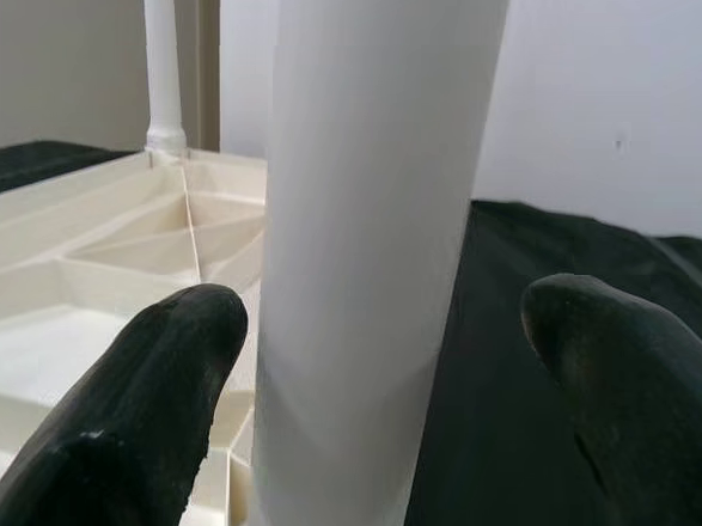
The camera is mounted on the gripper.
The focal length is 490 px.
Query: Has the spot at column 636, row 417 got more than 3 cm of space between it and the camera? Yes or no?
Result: yes
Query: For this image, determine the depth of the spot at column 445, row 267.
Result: approx. 8.9 cm
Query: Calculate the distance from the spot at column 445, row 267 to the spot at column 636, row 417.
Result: approx. 3.7 cm
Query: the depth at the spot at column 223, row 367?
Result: approx. 8.3 cm
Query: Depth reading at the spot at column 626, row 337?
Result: approx. 7.2 cm
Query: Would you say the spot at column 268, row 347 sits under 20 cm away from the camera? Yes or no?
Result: yes
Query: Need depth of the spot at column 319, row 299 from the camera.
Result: approx. 8.3 cm
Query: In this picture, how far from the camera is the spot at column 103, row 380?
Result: approx. 6.4 cm
